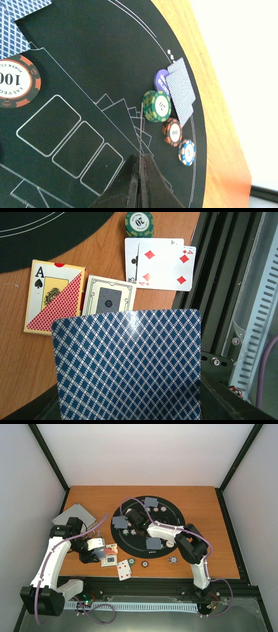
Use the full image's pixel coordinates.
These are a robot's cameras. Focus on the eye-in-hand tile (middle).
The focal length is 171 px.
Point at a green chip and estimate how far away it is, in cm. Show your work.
Position in the image: (139, 224)
Opposite edges: (125, 224), (154, 224)
Apparent size = 154 - 125 = 29 px
Actual size ~ 3.9 cm
Depth = focal length * actual size / apparent size = 171 * 3.9 / 29 = 23.0 cm
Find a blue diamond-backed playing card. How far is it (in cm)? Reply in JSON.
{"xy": [130, 363], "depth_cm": 7.0}
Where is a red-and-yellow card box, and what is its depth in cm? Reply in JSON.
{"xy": [54, 296], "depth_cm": 21.3}
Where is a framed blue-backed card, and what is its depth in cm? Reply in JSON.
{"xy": [108, 296], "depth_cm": 22.4}
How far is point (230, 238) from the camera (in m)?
0.269
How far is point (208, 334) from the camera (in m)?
0.268
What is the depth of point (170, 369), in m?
0.072
